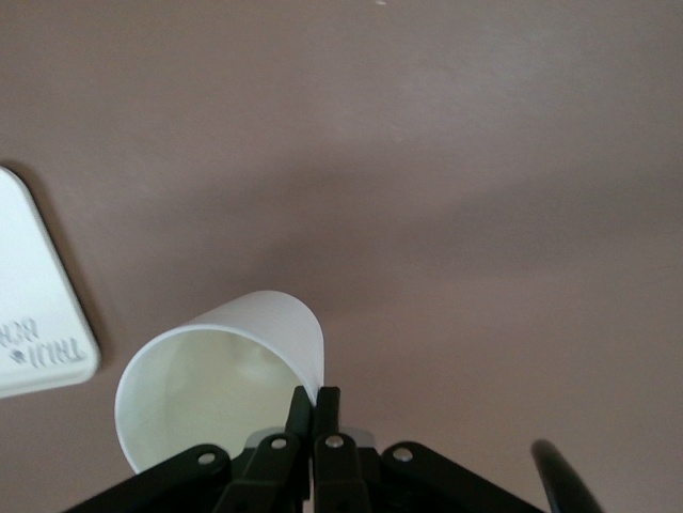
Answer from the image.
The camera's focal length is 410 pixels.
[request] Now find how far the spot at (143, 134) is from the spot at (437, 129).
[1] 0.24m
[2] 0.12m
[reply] 1
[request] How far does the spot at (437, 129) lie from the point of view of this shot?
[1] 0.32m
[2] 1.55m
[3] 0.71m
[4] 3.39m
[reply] 1
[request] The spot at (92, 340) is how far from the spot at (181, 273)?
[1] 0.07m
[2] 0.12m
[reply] 2
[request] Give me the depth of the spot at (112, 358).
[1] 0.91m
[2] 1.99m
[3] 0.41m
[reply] 3
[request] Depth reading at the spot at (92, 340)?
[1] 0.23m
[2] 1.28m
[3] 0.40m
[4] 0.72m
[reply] 3
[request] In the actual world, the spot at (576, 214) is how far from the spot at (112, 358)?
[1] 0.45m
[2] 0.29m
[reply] 1
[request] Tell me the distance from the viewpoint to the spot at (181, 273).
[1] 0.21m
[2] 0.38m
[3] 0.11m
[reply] 2
